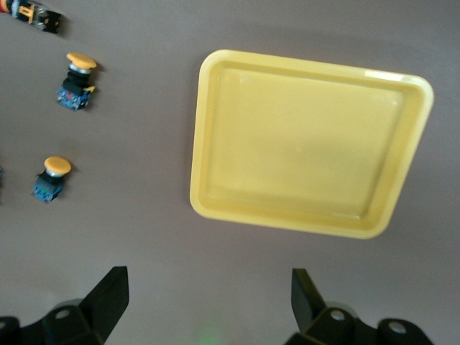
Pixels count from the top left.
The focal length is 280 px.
Would you say the yellow tray at pixel [305, 145] is wider than 14 centimeters?
Options: No | Yes
Yes
To place the yellow tray at pixel [305, 145] at the yellow cap at pixel [80, 60], which direction across the image would it travel, left or right?
Options: right | left
left
Within the camera frame, is the yellow tray at pixel [305, 145] situated up or down from the yellow cap at pixel [80, 60]?
Options: down | up
down
